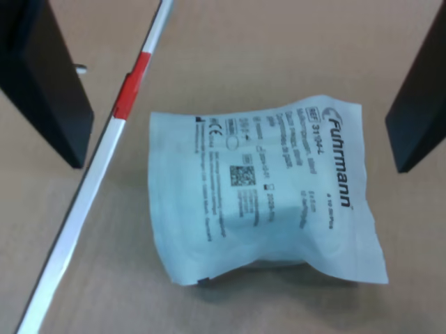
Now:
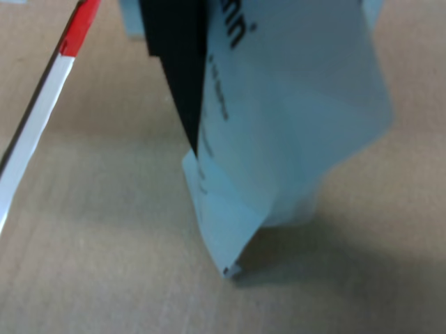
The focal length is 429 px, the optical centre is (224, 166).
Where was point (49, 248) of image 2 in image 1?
[110, 269]
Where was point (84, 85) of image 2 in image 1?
[133, 143]
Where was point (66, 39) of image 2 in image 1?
[117, 105]
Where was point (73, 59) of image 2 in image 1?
[124, 121]
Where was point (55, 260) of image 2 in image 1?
[115, 279]
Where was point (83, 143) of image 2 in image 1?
[133, 190]
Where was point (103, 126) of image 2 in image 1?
[147, 176]
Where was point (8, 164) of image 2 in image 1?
[76, 204]
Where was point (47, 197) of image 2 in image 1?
[107, 231]
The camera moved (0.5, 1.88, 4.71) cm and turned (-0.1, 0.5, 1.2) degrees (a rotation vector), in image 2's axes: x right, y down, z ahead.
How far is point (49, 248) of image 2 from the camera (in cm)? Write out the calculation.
Match in image 1: (110, 269)
Lens distortion: small
Corrected for the turn = (110, 269) rotated by (0.1, -0.5, -1.2) degrees = (108, 271)
Shift in x = 108 - 49 = 59 px
Pixels from centre = 108 - 224 = -116 px
Depth = (focal length * move right - pixels from centre * move ahead) / shift = (429 * 0.5 - (-116) * 4.71) / 59 = (214.5 - (-546.36)) / 59 = 760.86 / 59 = 12.9 cm
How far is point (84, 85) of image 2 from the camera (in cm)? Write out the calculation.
Match in image 1: (133, 143)
Lens distortion: small
Corrected for the turn = (133, 143) rotated by (0.1, -0.5, -1.2) degrees = (129, 144)
Shift in y = 144 - 85 = 59 px
Pixels from centre = 144 - 166 = -22 px
Depth = (focal length * move down - pixels from centre * move ahead) / shift = (429 * 1.88 - (-22) * 4.71) / 59 = (806.52 - (-103.62)) / 59 = 910.14 / 59 = 15.4 cm
